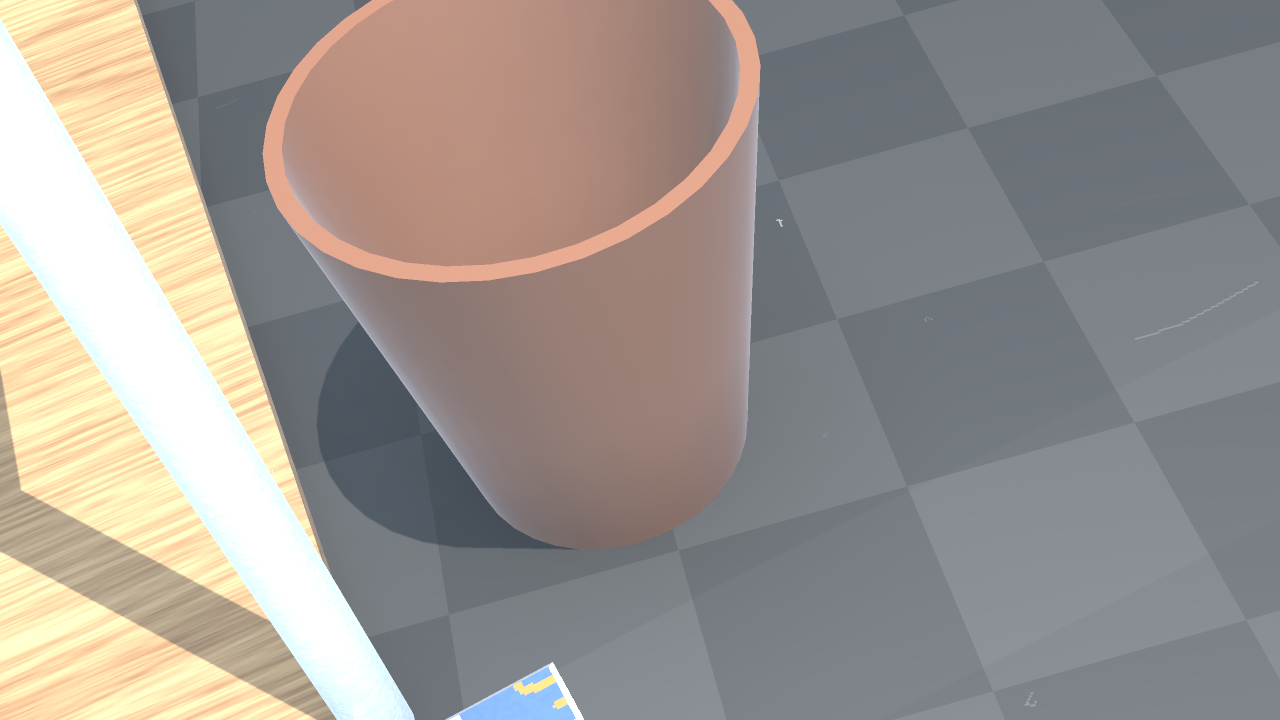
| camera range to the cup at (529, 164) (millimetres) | 282 |
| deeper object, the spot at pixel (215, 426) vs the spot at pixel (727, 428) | spot at pixel (727, 428) |
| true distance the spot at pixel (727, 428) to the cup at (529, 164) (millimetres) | 61 |
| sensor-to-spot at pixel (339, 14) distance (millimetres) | 401 |
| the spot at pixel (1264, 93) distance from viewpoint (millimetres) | 326 |
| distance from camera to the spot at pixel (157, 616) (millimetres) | 279 |
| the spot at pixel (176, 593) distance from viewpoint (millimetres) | 281 |
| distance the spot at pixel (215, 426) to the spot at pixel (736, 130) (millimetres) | 83 |
